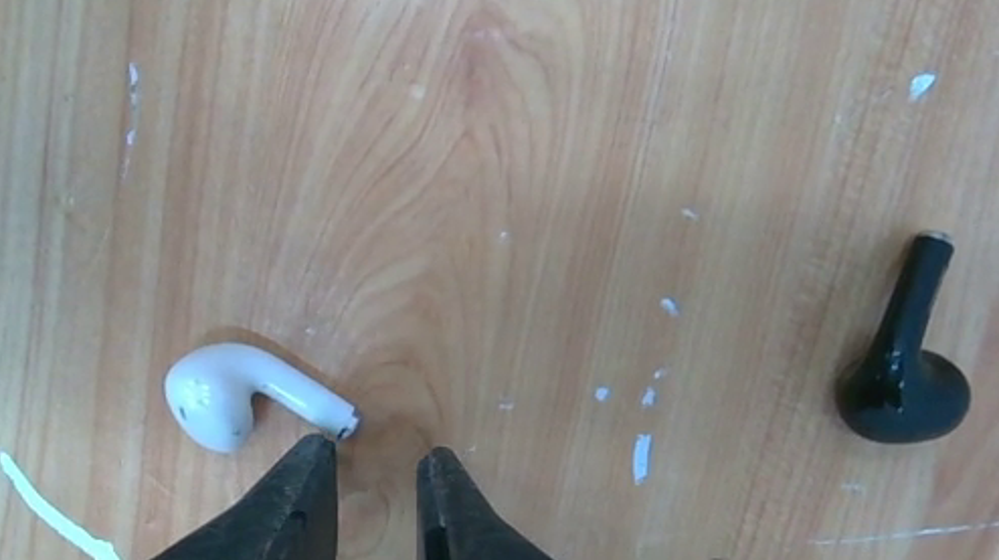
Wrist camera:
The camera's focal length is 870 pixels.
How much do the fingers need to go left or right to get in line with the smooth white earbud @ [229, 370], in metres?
0.025 metres left.
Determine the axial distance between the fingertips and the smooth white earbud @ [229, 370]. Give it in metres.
0.011 metres.
